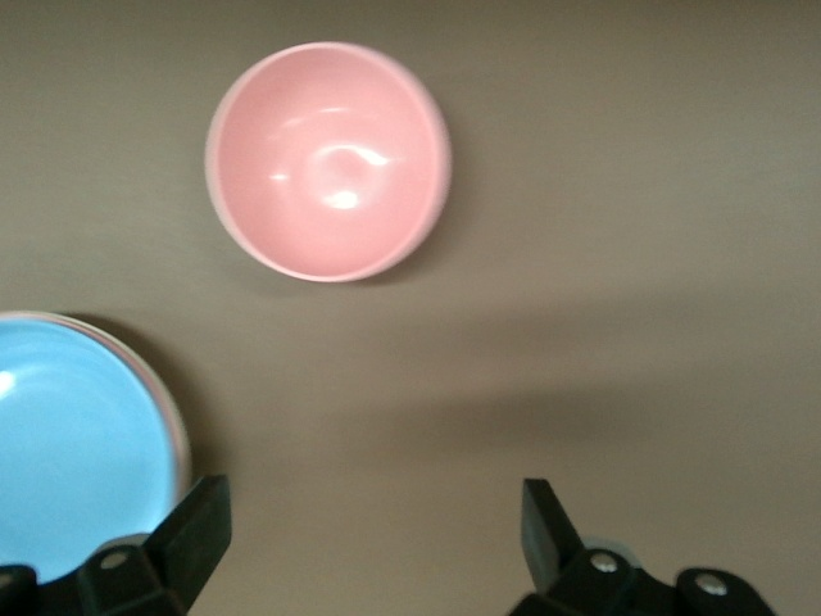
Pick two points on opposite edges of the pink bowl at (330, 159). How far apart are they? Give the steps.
Real span ~ 13.7 cm
Edges: (328, 42), (328, 281)
Apparent span = 281 - 42 = 239 px
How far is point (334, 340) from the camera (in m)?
0.349
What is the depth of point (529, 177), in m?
0.341
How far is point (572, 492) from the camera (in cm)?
35.9
